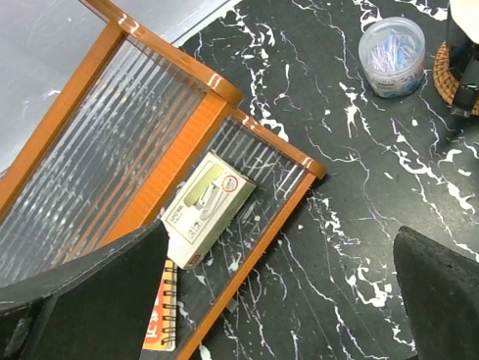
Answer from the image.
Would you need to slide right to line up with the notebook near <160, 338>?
No.
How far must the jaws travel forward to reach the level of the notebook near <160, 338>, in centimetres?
About 5.3 centimetres.
